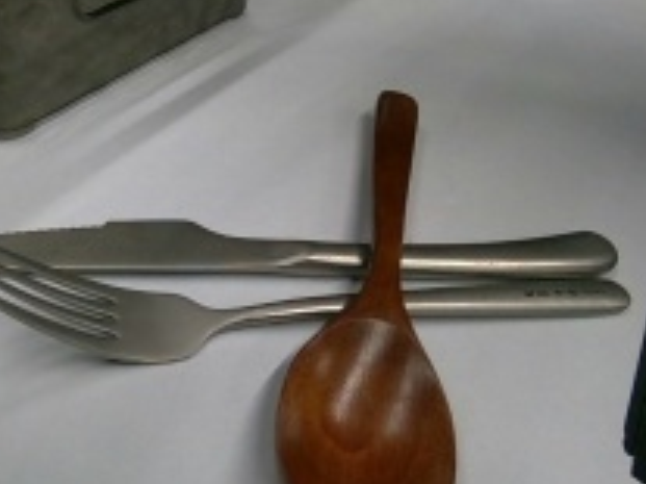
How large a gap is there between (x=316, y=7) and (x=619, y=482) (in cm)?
25.0

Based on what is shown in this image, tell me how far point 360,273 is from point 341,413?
65mm

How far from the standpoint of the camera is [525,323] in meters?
0.209

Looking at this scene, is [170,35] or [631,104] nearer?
[170,35]

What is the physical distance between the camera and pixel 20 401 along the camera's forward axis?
5.94 inches

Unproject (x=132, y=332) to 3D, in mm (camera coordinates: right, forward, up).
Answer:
(-49, 169, -23)

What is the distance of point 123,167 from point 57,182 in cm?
2.3

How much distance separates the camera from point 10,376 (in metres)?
0.155

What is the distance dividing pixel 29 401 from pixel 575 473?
5.31 inches

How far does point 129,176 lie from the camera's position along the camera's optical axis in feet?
0.714

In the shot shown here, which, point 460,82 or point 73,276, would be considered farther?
point 460,82

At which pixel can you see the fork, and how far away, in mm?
(201, 323), 179 mm

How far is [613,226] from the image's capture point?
0.256 metres

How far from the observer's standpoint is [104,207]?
205 millimetres

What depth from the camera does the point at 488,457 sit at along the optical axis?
172 millimetres

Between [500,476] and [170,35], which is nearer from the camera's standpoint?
[500,476]

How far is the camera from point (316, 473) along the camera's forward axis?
0.449ft

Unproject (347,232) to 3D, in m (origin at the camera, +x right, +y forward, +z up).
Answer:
(0.007, 0.221, 0.003)
